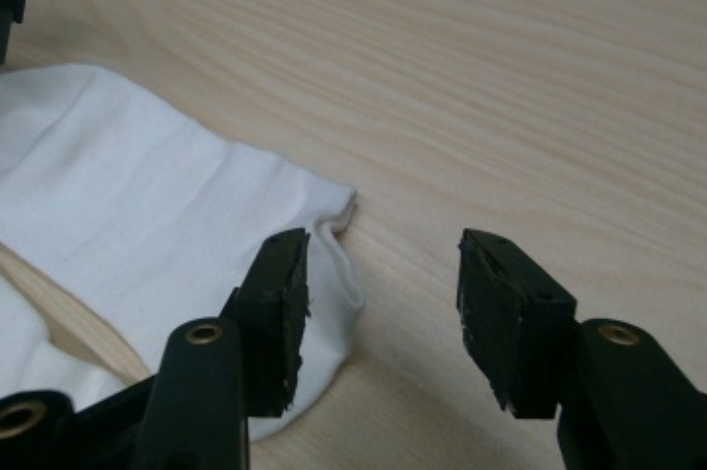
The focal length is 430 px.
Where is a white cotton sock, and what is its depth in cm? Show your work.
Pixel: (138, 205)
Edges: (100, 313), (218, 139)
Apparent size = sqrt((218 - 100)^2 + (313 - 139)^2) = 210 px
Real size ≈ 8.0 cm
Distance from the camera = focal length * real size / apparent size = 430 * 8.0 / 210 = 16.4 cm
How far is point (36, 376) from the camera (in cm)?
12.7
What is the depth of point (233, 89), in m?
0.19
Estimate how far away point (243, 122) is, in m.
0.18
